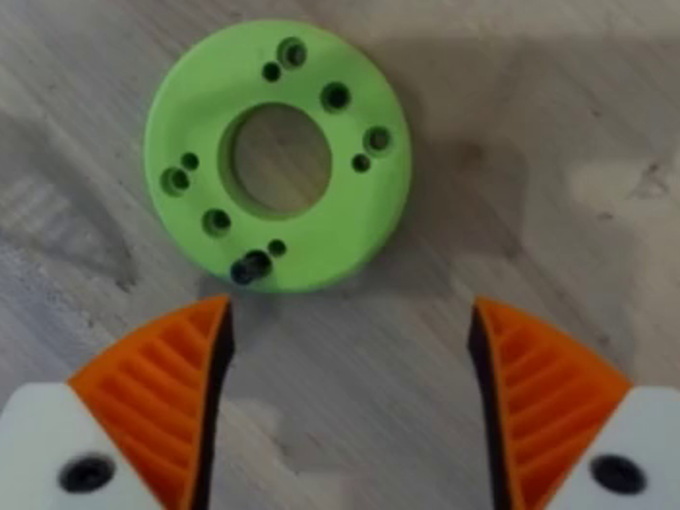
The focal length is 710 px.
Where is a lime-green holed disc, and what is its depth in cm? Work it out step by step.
Pixel: (266, 63)
Edge pixels: (277, 22), (277, 289)
Size in pixels = 289 - 22 = 267 px
True size: about 8.7 cm
Depth = focal length * true size / size in pixels = 710 * 8.7 / 267 = 23.1 cm
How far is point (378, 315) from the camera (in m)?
0.262
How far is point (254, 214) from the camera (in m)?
0.243
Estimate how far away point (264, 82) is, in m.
0.226
